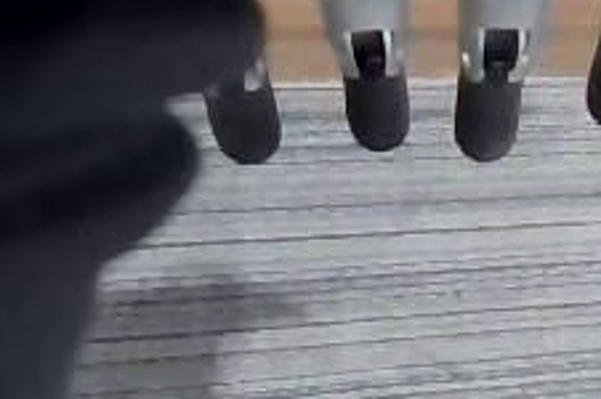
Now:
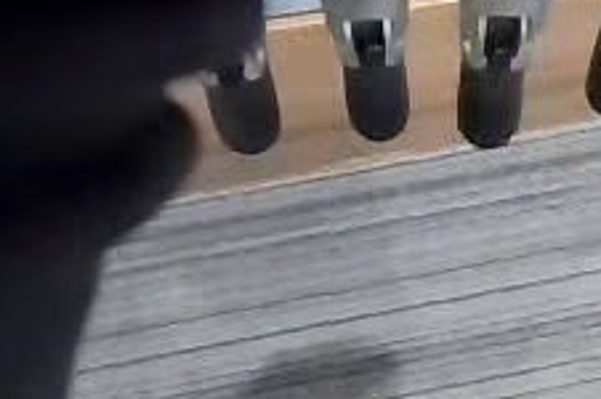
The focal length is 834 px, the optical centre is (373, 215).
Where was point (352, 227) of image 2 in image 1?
hidden
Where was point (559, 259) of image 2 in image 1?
[383, 213]
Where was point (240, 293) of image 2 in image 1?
hidden
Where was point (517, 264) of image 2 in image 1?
[339, 212]
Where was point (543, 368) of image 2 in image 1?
[347, 320]
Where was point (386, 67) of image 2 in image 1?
on the gripper
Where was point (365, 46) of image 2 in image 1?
on the gripper
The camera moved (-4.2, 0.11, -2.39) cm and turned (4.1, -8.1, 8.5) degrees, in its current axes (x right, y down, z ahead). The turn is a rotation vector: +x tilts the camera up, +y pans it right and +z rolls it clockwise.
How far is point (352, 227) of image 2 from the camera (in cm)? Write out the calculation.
Same point in image 1: hidden, so can't triangulate
Depth by eye ≈ 60.9 cm
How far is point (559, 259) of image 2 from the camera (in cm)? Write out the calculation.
Same point in image 1: (383, 213)
Lens distortion: small
With the camera's turn undone = (383, 213) rotated by (-4.1, 8.1, -8.5) degrees = (506, 263)
Shift in x = 506 - 559 = -53 px
Pixels from centre = 506 - 373 = 133 px
Depth = (focal length · move right - pixels from centre · move ahead) / shift = (834 · (-4.2) - 133 · (-2.39)) / (-53) = (-3502.8 - (-317.87)) / (-53) = -3184.93 / (-53) = 60.1 cm
